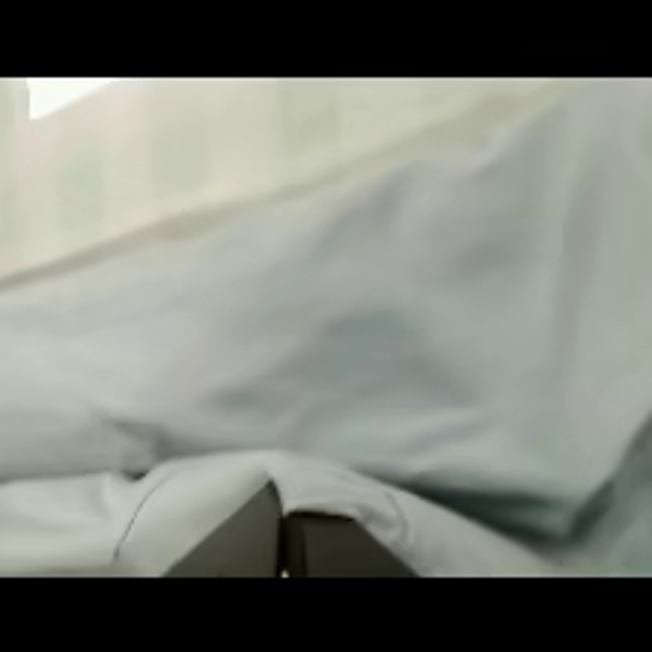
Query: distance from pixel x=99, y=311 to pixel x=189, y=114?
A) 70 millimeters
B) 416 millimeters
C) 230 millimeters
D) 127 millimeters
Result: D) 127 millimeters
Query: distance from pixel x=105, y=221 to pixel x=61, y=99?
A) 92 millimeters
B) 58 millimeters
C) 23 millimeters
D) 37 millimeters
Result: A) 92 millimeters
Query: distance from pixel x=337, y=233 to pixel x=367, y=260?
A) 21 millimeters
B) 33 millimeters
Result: A) 21 millimeters
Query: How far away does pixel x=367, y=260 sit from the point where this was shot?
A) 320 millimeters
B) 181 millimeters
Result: A) 320 millimeters
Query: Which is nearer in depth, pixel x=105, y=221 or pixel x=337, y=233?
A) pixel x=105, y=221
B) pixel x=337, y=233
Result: B) pixel x=337, y=233
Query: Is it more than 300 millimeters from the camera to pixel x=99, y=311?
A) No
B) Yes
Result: B) Yes
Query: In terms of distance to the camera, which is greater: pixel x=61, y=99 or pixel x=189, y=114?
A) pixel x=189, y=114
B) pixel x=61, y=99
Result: B) pixel x=61, y=99
